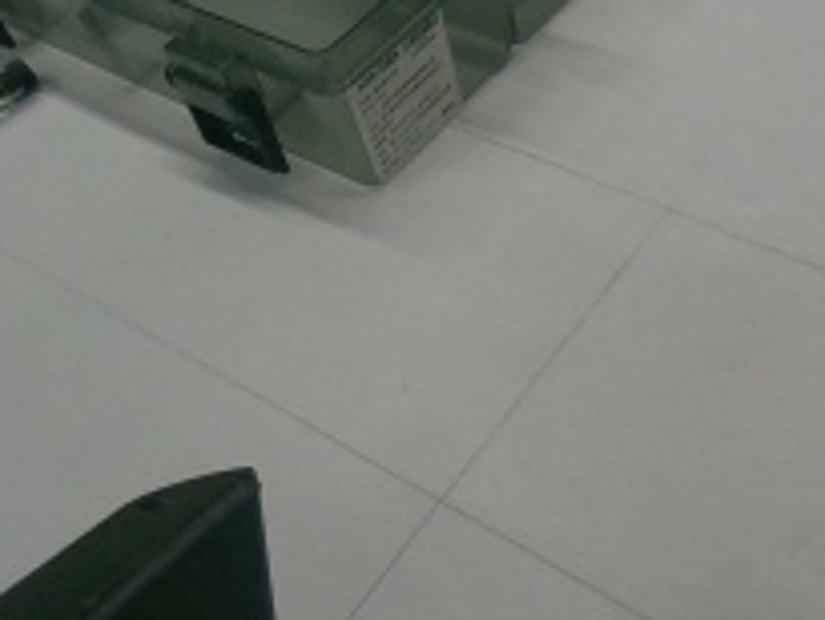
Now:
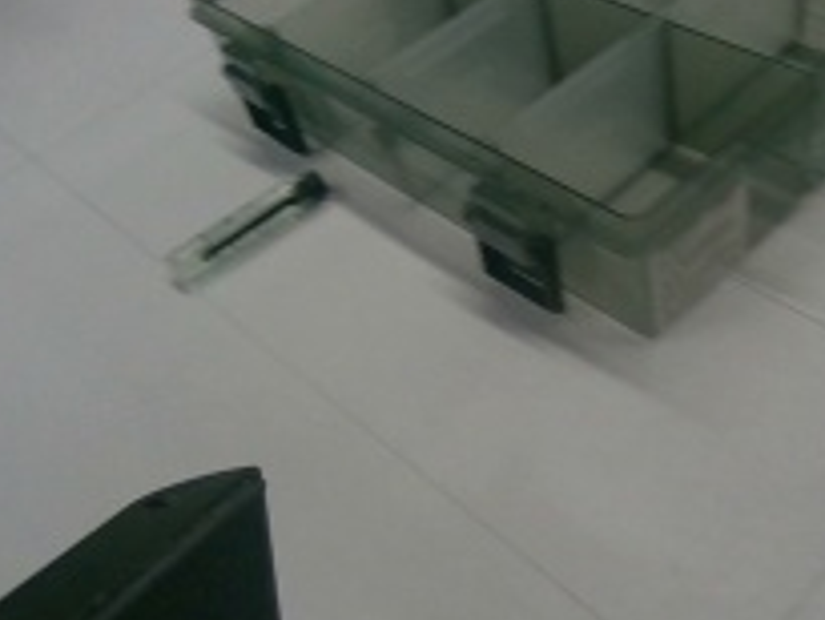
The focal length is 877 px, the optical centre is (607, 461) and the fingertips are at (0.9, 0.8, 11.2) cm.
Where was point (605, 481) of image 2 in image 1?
[335, 320]
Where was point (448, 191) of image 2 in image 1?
[158, 63]
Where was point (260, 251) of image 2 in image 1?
out of view
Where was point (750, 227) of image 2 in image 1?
[460, 73]
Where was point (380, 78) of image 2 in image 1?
out of view
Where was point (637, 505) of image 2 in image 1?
[366, 337]
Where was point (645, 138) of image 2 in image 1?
out of view
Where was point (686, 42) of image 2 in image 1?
out of view
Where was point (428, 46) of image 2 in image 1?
out of view
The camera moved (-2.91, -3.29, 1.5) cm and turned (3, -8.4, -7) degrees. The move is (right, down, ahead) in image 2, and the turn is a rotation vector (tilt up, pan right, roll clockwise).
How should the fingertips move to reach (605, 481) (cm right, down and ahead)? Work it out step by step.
In image 1: (335, 320)
Lens distortion: small
Without the rotation = (335, 320) rotated by (-3, 8.4, 7) degrees = (487, 347)
Shift in y = 347 − 481 = -134 px
Pixels from centre = 347 − 461 = -114 px
Depth = (focal length × move down − pixels from centre × move ahead) ÷ shift = (877 × (-3.29) − (-114) × 1.5) ÷ (-134) = (-2885.33 − (-171)) ÷ (-134) = -2714.33 ÷ (-134) = 20.3 cm
Right of the camera = (x − centre x) × depth ÷ focal length = (605 − 607) × 20.3 ÷ 877 = 0.0 cm
Down from the camera = (y − centre y) × depth ÷ focal length = (481 − 461) × 20.3 ÷ 877 = 0.5 cm
Offset = (right, down, depth) − fingertips = (0.0, 0.5, 20.3) − (0.9, 0.8, 11.2) = (-0.9, -0.3, 9.1) cm
Between the fingers? no
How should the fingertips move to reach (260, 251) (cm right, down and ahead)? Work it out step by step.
In image 1: out of view, so can't triangulate
Depth ≈ 26.1 cm
Right of the camera = (x − centre x) × depth ÷ focal length = (260 − 607) × 26.1 ÷ 877 = -10.3 cm
Down from the camera = (y − centre y) × depth ÷ focal length = (251 − 461) × 26.1 ÷ 877 = -6.2 cm
Offset = (right, down, depth) − fingertips = (-10.3, -6.2, 26.1) − (0.9, 0.8, 11.2) = (-11.2, -7.0, 14.9) cm
Between the fingers? no
